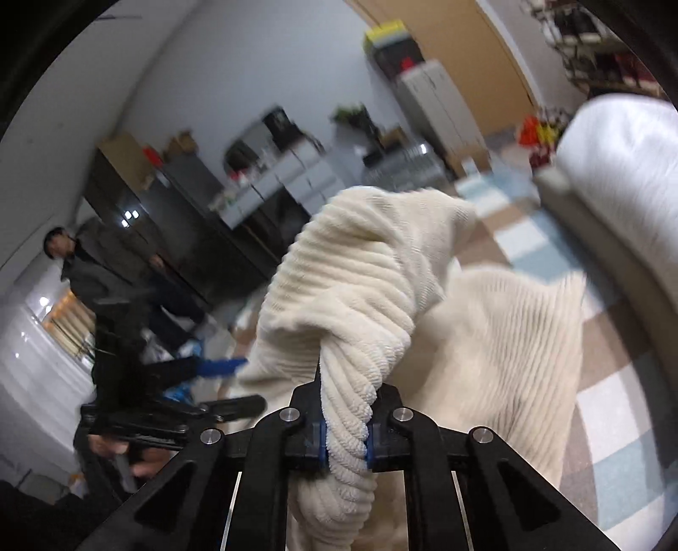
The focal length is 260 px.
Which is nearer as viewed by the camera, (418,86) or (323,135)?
(418,86)

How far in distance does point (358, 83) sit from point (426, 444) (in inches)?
71.26

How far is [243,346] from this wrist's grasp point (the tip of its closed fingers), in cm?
40.0

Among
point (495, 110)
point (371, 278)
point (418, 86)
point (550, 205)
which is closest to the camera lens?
point (371, 278)

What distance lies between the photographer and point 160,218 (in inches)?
60.62

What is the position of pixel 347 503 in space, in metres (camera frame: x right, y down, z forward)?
(0.000, 0.068, 0.063)

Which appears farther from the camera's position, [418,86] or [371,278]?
[418,86]

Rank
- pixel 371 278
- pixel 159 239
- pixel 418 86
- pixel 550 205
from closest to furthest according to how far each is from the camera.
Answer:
pixel 371 278 → pixel 550 205 → pixel 418 86 → pixel 159 239

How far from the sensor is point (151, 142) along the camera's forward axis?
1451mm

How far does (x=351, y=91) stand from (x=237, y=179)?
0.942 meters

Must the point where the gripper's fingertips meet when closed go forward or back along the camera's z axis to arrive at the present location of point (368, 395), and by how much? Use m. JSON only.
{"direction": "back", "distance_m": 0.052}

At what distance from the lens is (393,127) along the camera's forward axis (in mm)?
1439

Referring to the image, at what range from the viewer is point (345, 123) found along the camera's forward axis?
1.333 metres

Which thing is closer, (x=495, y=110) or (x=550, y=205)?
(x=550, y=205)

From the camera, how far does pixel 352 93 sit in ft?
4.309

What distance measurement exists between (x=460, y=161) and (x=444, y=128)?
23.1cm

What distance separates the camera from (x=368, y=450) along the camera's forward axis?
6.6cm

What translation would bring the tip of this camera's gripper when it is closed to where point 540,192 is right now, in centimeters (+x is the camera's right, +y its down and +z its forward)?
(24.9, -16.2, 12.1)

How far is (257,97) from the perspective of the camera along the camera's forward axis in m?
1.325

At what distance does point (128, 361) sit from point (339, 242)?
0.141 metres

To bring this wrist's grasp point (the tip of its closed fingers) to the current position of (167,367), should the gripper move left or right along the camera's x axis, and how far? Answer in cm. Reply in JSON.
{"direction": "left", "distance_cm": 16.0}

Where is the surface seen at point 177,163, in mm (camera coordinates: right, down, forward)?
(-1205, -903, 1404)

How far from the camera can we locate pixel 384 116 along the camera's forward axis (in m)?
1.400

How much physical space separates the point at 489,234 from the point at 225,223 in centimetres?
171.8

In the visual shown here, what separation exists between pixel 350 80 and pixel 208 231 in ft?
4.581

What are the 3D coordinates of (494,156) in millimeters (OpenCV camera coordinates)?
(847, -768, 1179)

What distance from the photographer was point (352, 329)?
0.086 metres
